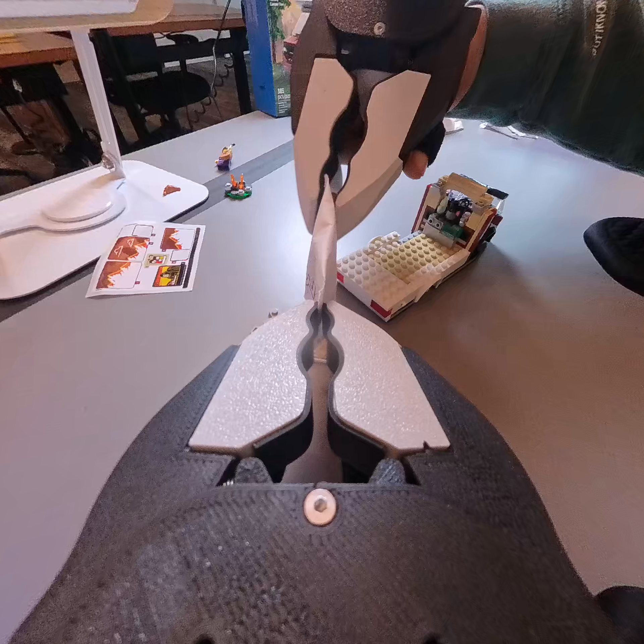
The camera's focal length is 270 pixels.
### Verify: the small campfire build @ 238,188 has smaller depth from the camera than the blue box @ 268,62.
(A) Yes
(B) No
(A) Yes

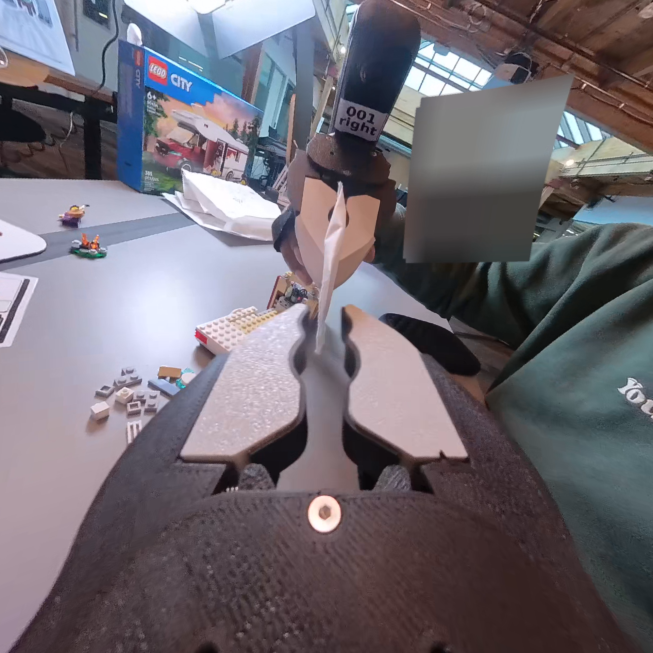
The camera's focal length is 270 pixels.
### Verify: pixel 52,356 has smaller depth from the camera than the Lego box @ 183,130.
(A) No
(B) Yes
(B) Yes

